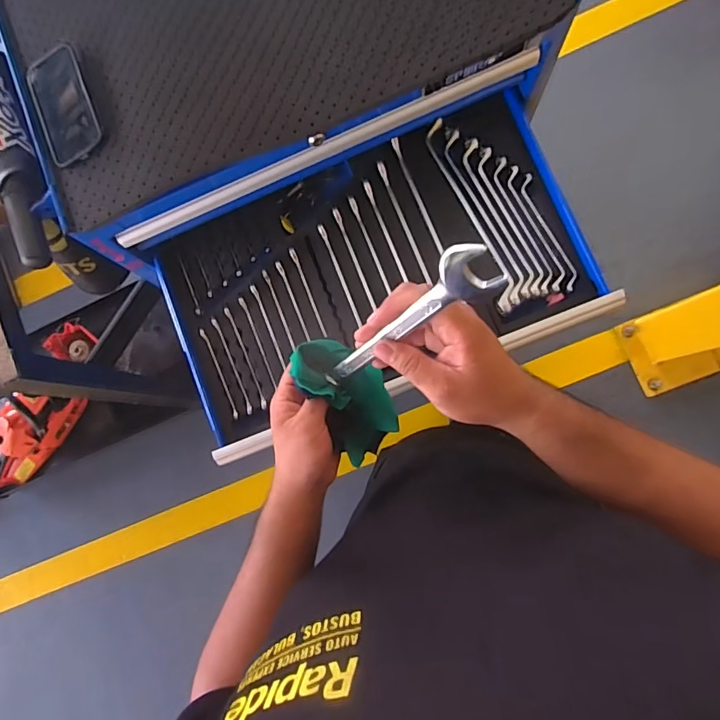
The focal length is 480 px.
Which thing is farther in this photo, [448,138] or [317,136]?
[448,138]

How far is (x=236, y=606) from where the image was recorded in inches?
17.11

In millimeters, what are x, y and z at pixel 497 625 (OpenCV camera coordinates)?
(69, 135, 243)

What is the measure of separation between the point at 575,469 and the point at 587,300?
400mm

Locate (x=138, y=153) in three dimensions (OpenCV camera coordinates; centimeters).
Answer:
(-27.1, -25.1, 59.1)

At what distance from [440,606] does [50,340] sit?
1.627 meters

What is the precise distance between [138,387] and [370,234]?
88.8 cm

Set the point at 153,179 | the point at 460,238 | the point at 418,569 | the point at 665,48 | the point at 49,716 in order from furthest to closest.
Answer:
the point at 665,48, the point at 49,716, the point at 460,238, the point at 153,179, the point at 418,569

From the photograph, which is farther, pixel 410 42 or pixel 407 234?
pixel 407 234

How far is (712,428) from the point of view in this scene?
1.520 m

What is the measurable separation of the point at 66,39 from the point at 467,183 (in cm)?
56.9

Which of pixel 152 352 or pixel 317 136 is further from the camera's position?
pixel 152 352

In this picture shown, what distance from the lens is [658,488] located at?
36.0 centimetres

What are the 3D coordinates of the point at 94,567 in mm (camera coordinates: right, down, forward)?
(-877, 687, 1526)

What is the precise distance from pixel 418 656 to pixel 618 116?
85.01 inches

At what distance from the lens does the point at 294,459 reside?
43.3cm

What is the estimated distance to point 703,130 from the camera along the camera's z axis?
166.8cm

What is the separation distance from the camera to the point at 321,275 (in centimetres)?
73.6

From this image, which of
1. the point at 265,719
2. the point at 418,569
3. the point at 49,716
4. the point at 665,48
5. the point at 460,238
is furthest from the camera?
the point at 665,48

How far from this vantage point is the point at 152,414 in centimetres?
146.3

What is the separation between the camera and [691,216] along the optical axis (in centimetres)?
175.2

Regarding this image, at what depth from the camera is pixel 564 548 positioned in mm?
286

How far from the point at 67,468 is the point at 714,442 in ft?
6.759
